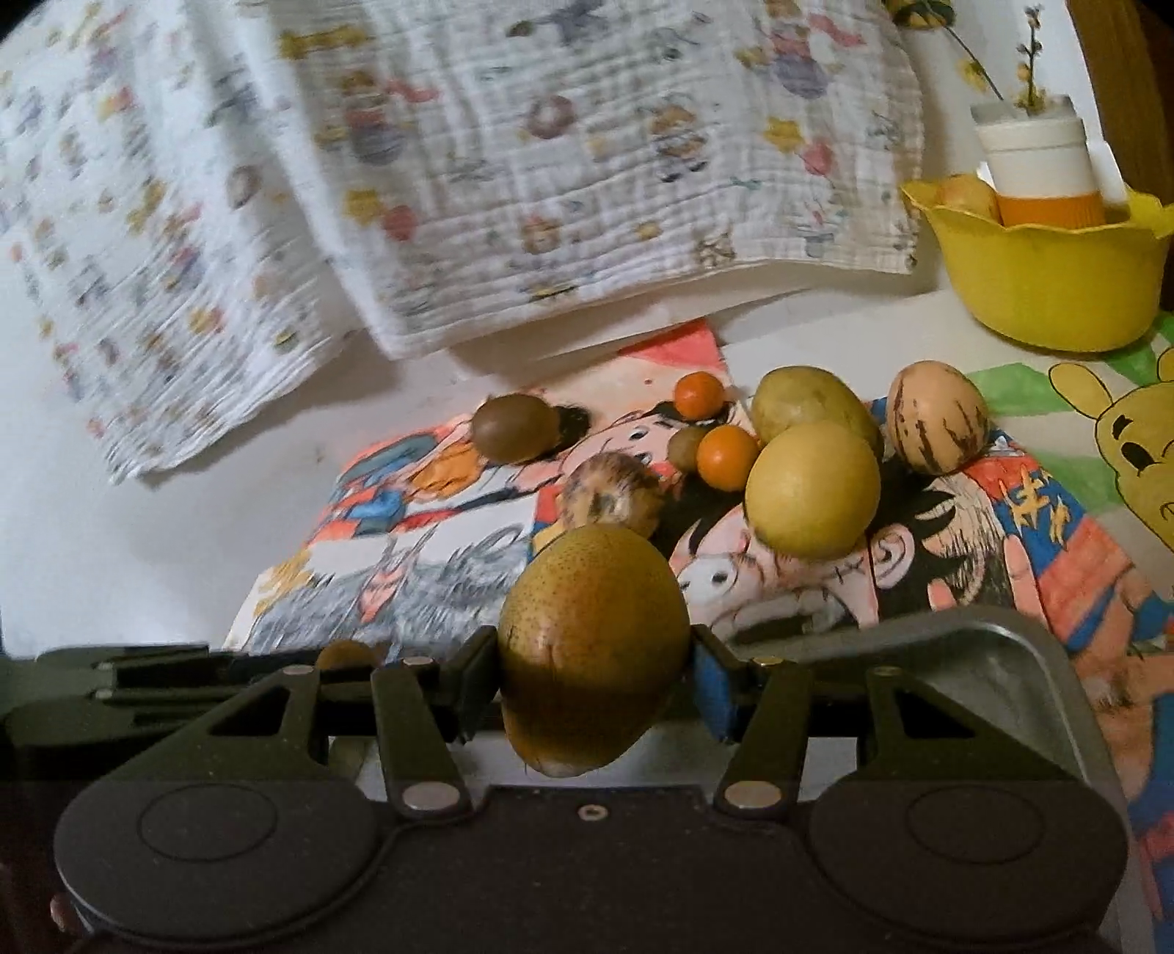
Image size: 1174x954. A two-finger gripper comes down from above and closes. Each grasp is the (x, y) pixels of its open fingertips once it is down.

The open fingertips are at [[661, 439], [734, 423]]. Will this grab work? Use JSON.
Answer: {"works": false, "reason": "misses"}

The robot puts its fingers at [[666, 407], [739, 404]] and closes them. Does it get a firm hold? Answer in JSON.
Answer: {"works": true}

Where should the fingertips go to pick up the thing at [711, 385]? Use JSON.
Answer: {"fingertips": [[671, 424], [729, 386]]}

